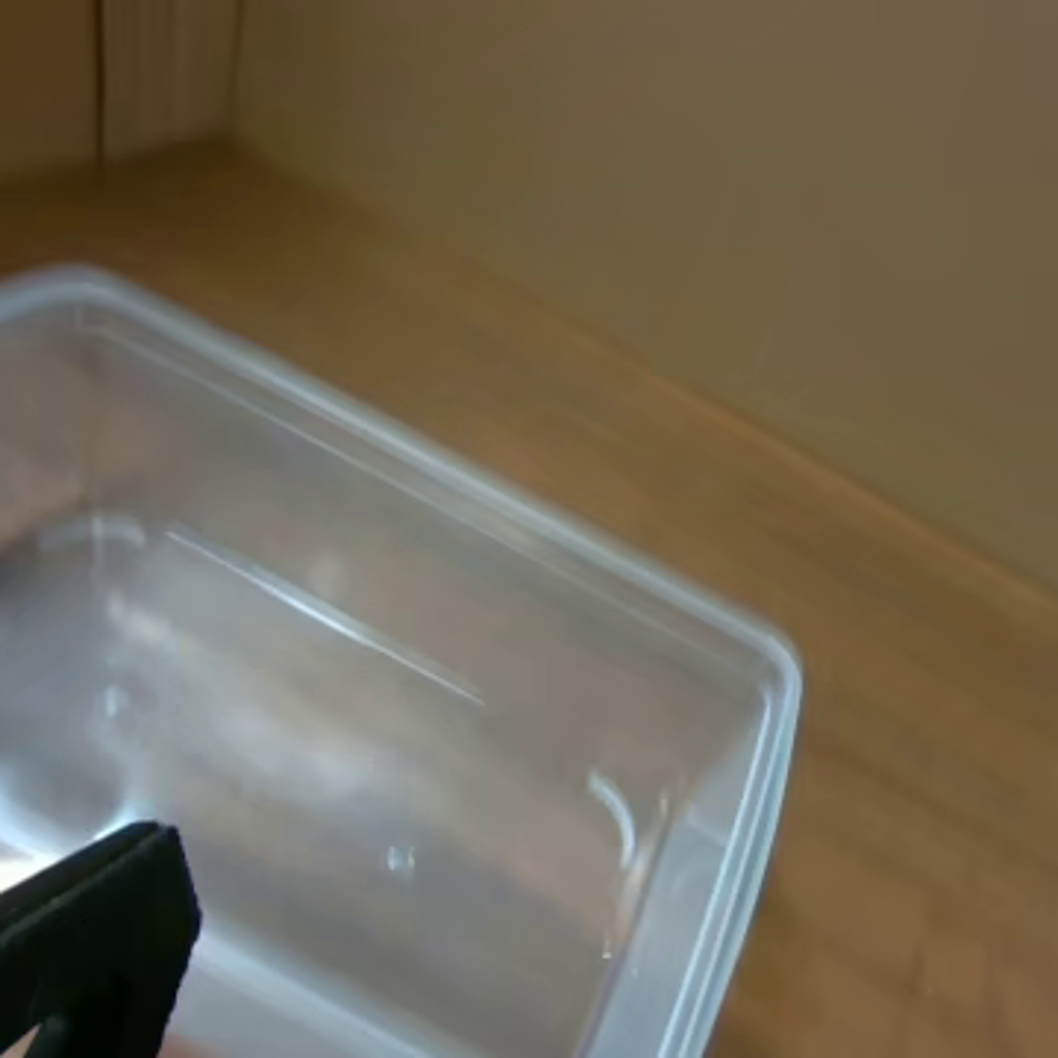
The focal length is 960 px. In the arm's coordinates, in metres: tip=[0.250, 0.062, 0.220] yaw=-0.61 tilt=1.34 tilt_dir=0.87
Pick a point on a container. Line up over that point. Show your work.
Container: at (116, 589)
Spot straight below the gripper: below the image
Error right in the image ~ -0.139 m
Error up in the image ~ 0.219 m
Image right, in the arm's axes = (cos(yaw), sin(yaw)) = (cos(-0.61), sin(-0.61)) = (0.820, -0.573)
Image up, in the arm's axes = (-sin(yaw), cos(yaw)) = (0.573, 0.820)
Move = error right * image right + error up * image up = -0.139 * (0.820, -0.573) + 0.219 * (0.573, 0.820) = (0.012, 0.259) m
New position = tip + move = (0.250, 0.062) + (0.012, 0.259) = (0.262, 0.321) m
Length of the move = sqrt(0.012**2 + 0.259**2) = 0.259 m
Lined up already (within 0.02 m)? 0.259 >= 0.02, so no
